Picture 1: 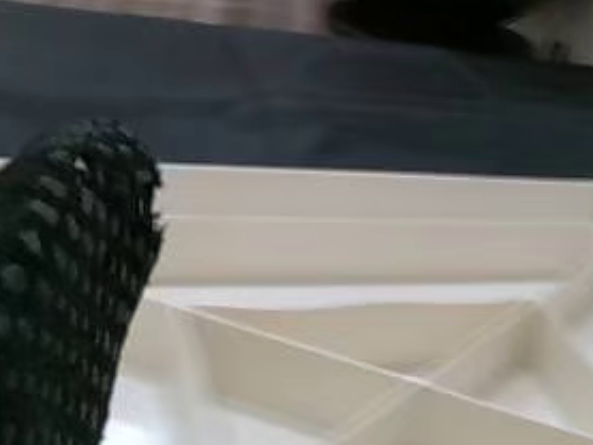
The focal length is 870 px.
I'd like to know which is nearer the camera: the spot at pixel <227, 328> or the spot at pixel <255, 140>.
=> the spot at pixel <227, 328>
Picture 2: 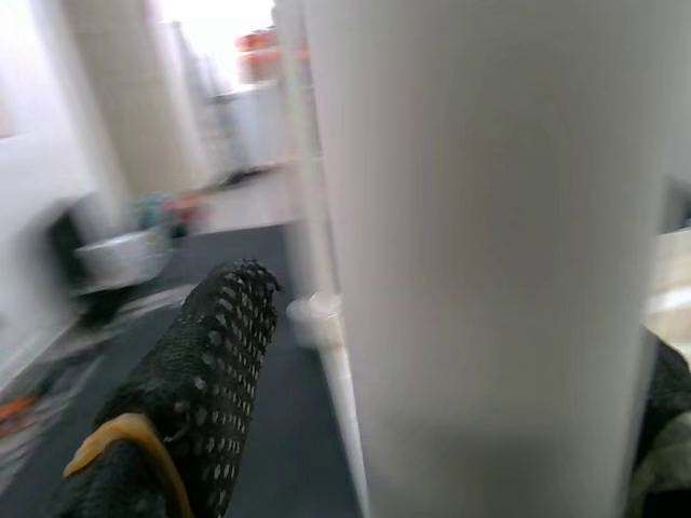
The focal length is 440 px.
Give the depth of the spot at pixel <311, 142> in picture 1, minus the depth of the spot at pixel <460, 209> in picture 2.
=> 47.1 cm
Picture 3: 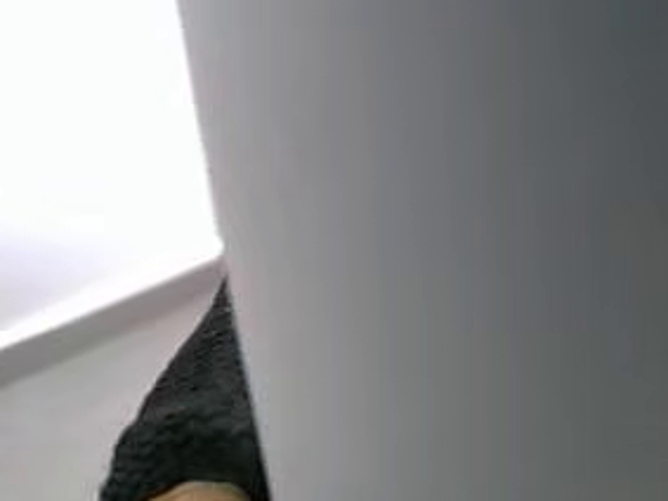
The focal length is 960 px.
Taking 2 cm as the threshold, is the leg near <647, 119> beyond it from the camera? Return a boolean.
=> true
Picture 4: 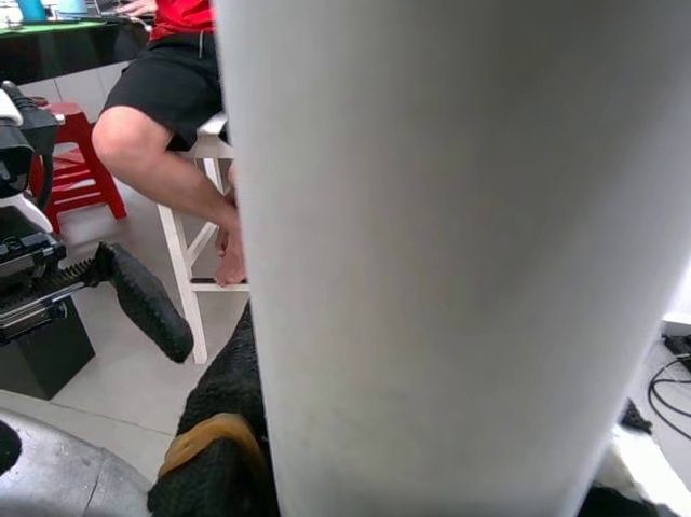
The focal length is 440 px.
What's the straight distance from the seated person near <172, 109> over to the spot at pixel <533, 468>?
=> ~91.5 cm
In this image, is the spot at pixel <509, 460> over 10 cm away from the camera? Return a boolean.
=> false
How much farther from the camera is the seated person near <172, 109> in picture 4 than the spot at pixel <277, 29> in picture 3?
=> 79.0 cm
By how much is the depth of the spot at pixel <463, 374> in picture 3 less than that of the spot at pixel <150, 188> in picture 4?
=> 79.5 cm
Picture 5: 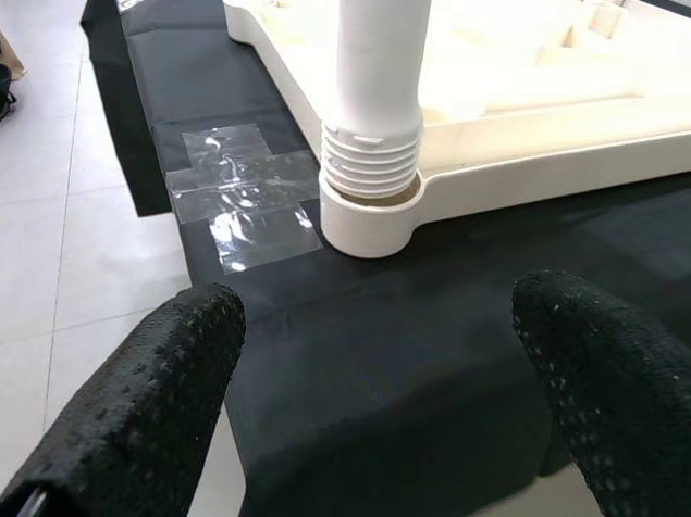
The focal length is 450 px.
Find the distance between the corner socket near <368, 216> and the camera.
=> ~19.6 cm
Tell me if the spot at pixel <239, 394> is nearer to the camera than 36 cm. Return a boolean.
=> true
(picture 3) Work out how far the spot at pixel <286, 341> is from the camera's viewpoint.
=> ~6.4 cm
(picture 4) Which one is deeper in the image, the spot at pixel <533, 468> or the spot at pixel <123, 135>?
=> the spot at pixel <123, 135>
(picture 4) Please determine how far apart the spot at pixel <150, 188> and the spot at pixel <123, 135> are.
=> ~10.8 cm
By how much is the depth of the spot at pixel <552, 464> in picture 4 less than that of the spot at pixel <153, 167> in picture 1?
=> 3.7 cm
